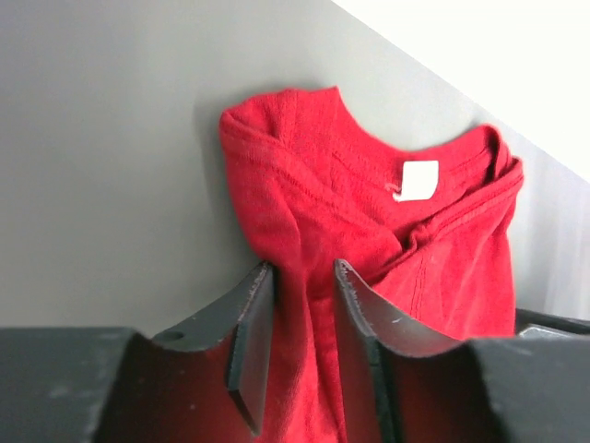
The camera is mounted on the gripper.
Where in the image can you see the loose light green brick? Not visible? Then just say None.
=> None
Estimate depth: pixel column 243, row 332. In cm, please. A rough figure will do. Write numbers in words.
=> eight centimetres
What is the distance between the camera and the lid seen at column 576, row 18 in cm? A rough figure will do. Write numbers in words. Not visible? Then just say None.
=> None
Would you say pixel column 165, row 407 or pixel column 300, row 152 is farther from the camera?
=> pixel column 300, row 152
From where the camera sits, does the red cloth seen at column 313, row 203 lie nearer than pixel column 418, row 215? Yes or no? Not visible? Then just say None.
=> yes
